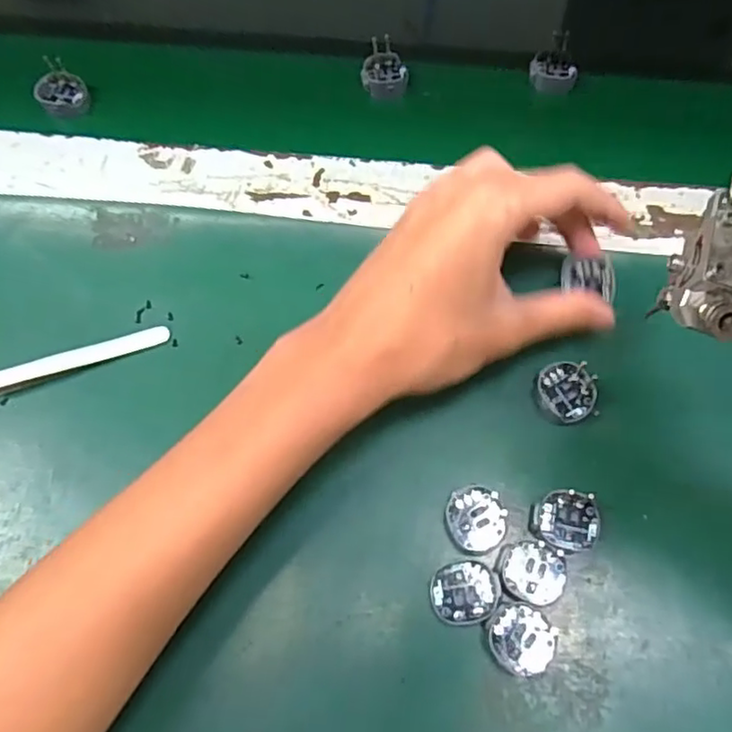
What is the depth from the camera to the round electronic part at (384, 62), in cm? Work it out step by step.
Edge pixels: (385, 33), (385, 99)
Real size across the line of sight: about 4.1 cm
Size in pixels = 99 - 33 = 66 px
Focal length: about 620 px
Depth = focal length * real size / size in pixels = 620 * 4.1 / 66 = 38.5 cm
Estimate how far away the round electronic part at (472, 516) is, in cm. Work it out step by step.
Edge pixels: (476, 485), (476, 555)
Real size across the line of sight: about 3.1 cm
Size in pixels = 555 - 485 = 70 px
Depth = focal length * real size / size in pixels = 620 * 3.1 / 70 = 27.5 cm
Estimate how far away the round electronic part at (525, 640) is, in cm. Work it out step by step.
Edge pixels: (522, 604), (522, 677)
Real size across the line of sight: about 3.0 cm
Size in pixels = 677 - 604 = 73 px
Depth = focal length * real size / size in pixels = 620 * 3.0 / 73 = 25.5 cm
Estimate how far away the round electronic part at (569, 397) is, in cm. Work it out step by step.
Edge pixels: (534, 393), (597, 393)
Real size across the line of sight: about 3.0 cm
Size in pixels = 597 - 534 = 63 px
Depth = focal length * real size / size in pixels = 620 * 3.0 / 63 = 29.5 cm
